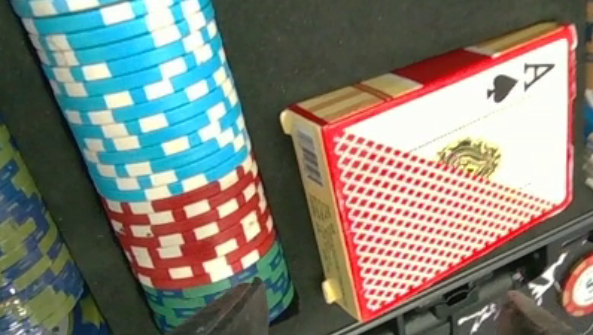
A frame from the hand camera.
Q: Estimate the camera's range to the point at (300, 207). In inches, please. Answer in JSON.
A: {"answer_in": 7.3}
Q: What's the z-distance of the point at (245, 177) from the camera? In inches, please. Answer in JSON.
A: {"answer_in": 6.5}
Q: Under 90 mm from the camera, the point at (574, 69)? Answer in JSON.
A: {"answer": false}
